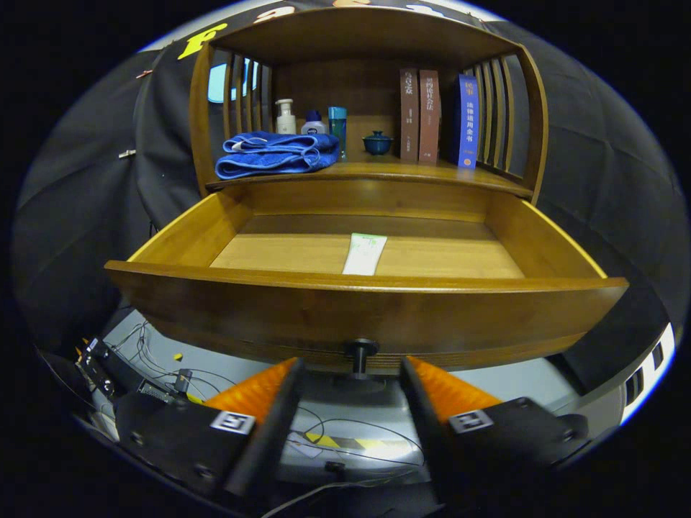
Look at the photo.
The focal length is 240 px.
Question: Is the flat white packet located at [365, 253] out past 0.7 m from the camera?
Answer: no

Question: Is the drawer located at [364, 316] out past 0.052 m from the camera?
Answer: yes

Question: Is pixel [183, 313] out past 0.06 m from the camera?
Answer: yes

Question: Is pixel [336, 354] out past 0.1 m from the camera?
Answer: yes

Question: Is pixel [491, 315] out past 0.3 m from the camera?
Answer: no

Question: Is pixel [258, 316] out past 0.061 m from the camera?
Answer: yes

